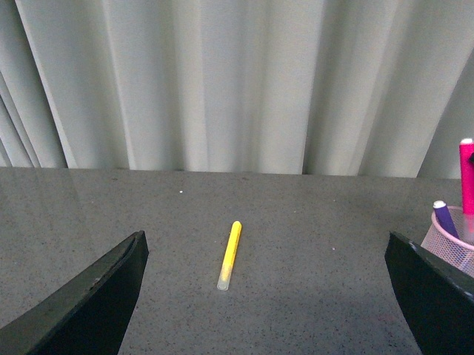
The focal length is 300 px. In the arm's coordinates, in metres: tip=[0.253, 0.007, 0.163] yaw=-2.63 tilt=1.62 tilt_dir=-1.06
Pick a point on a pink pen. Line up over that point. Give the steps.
Pink pen: at (466, 146)
Going straight down, the gripper lands: below the picture
Offset right in the picture ≈ 0.261 m
Offset up in the picture ≈ 0.242 m
Picture right, in the arm's axes = (cos(yaw), sin(yaw)) = (cos(-2.63), sin(-2.63)) = (-0.872, -0.490)
Picture up, in the arm's axes = (-sin(yaw), cos(yaw)) = (0.490, -0.872)
Move = offset right × picture right + offset up × picture up = 0.261 × (-0.872, -0.490) + 0.242 × (0.490, -0.872) = (-0.109, -0.339) m
New position = tip + move = (0.253, 0.007) + (-0.109, -0.339) = (0.144, -0.332) m
Length of the move = √((-0.109)² + (-0.339)²) = 0.356 m
Lined up already (within 0.02 m)? 0.356 ≥ 0.02, so no
